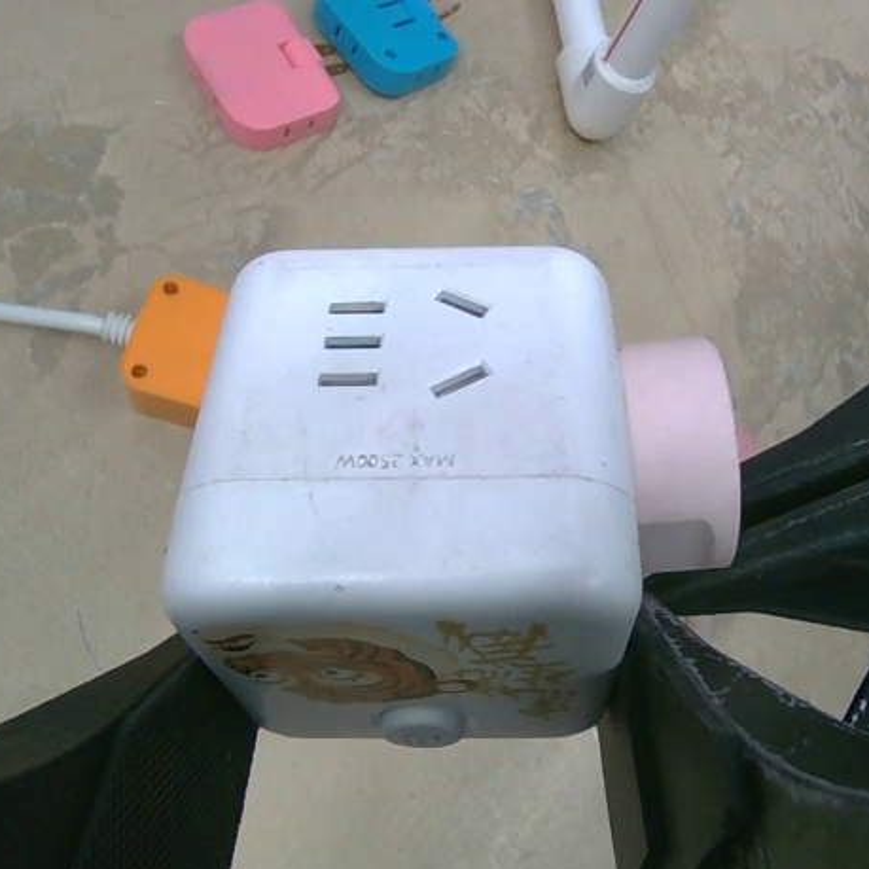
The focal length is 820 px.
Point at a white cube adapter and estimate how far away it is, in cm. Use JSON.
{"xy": [404, 572], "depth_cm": 8.9}
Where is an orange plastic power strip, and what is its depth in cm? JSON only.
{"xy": [169, 351], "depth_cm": 30.6}
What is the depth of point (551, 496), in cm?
9.3
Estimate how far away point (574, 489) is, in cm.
9.4
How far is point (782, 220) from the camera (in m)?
0.47
